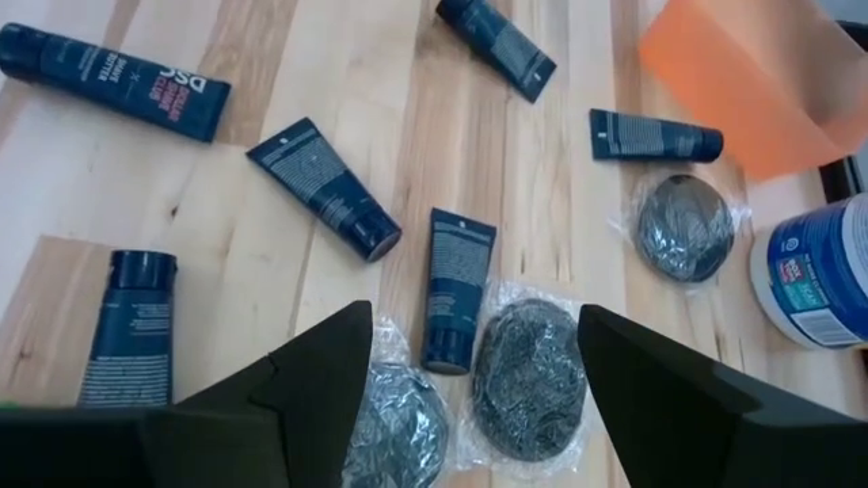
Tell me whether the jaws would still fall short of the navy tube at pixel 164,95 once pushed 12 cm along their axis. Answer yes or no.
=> Yes.
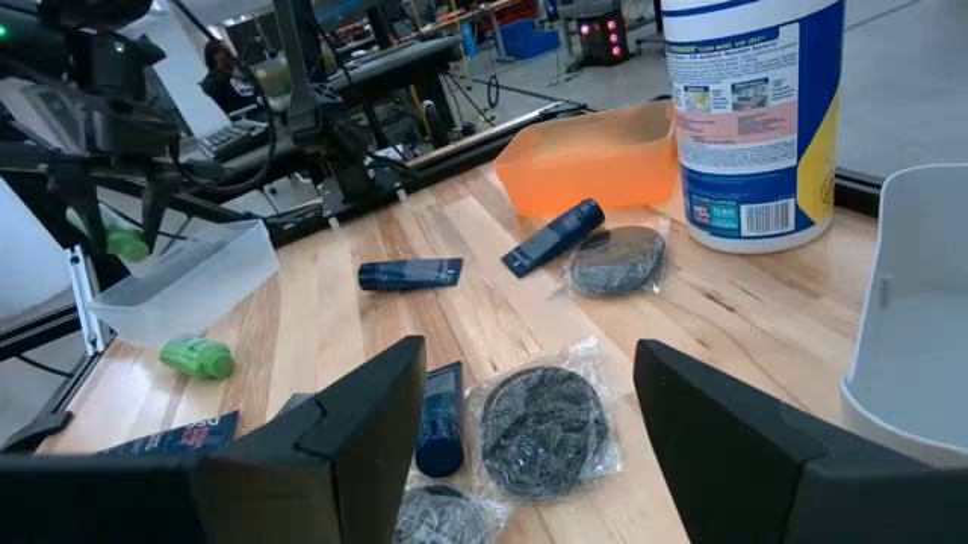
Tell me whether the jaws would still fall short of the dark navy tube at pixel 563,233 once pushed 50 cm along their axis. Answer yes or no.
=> No.
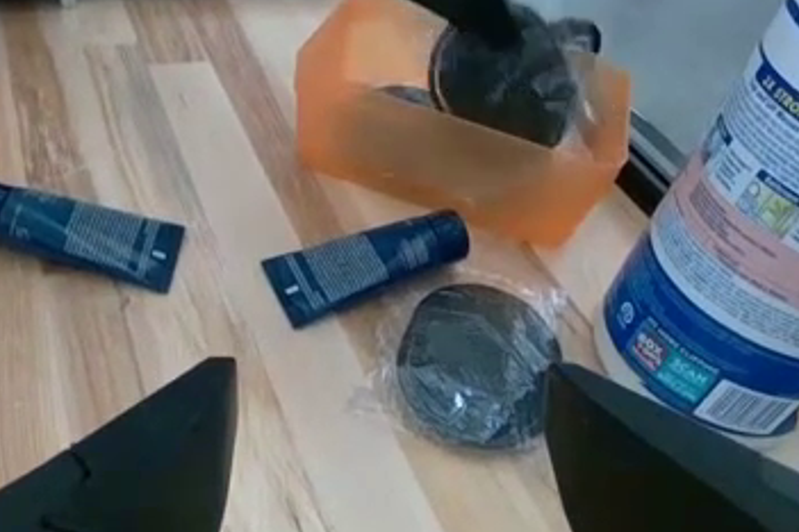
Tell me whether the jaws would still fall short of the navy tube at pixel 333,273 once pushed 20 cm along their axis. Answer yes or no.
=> Yes.
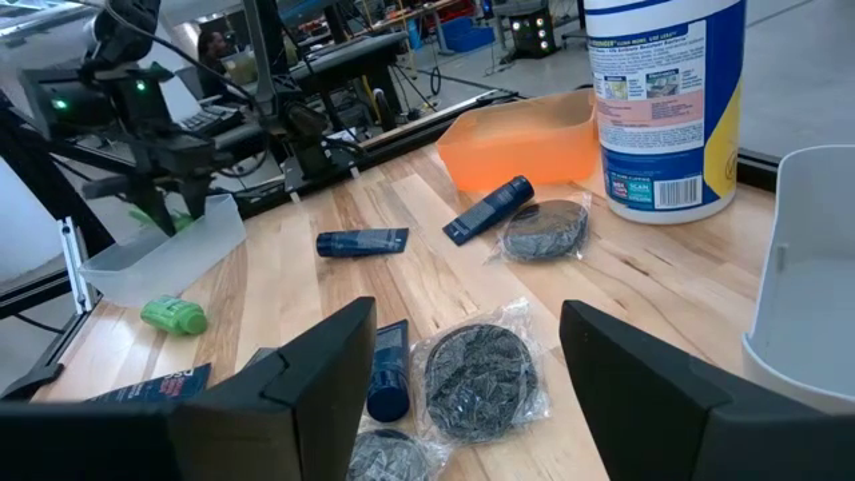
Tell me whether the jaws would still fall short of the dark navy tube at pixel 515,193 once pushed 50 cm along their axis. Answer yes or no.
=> No.
